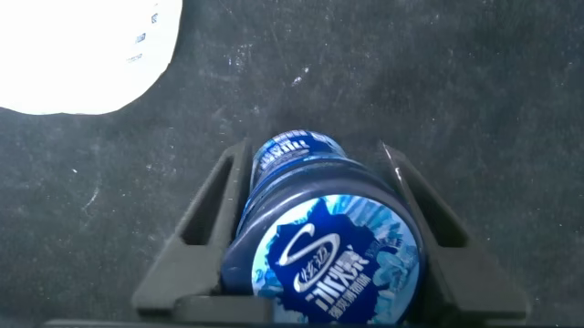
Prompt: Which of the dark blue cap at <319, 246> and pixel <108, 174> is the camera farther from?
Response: pixel <108, 174>

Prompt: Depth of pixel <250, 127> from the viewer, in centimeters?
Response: 14.2

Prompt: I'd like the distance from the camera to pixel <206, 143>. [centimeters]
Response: 14.5

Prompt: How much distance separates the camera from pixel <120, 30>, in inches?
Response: 4.9

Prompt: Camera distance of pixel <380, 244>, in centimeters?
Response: 7.9

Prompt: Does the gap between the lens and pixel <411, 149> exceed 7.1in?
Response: No

